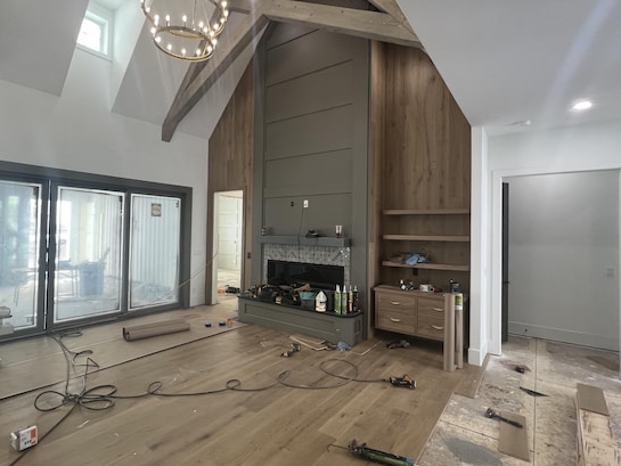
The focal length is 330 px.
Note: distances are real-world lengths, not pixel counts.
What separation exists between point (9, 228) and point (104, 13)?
11.5 ft

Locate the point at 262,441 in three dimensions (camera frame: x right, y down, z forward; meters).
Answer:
(-0.35, 1.47, 2.37)

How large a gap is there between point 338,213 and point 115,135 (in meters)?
3.83

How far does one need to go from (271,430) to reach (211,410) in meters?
0.57

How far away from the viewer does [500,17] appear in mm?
1935

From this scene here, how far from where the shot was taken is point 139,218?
5675mm

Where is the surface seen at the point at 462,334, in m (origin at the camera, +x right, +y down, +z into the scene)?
(1.67, 1.12, 3.83)

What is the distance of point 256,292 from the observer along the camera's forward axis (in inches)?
210

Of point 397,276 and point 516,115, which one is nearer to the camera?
point 516,115

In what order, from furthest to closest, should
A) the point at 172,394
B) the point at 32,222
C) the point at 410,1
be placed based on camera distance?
1. the point at 32,222
2. the point at 172,394
3. the point at 410,1

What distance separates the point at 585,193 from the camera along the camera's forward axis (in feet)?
15.2

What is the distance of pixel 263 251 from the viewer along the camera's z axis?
19.1 ft

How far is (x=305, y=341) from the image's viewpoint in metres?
4.50

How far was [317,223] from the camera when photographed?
5.23 meters

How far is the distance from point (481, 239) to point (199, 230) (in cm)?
495

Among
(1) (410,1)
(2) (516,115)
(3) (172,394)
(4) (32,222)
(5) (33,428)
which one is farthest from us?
(4) (32,222)

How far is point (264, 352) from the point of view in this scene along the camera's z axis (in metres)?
4.05

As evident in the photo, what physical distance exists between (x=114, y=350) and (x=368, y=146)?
4249mm

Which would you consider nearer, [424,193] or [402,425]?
[402,425]

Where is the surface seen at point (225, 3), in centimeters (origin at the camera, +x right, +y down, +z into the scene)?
(-87, -233, 326)

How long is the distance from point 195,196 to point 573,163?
5823 millimetres

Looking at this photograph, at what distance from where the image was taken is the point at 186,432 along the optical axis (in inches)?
95.8
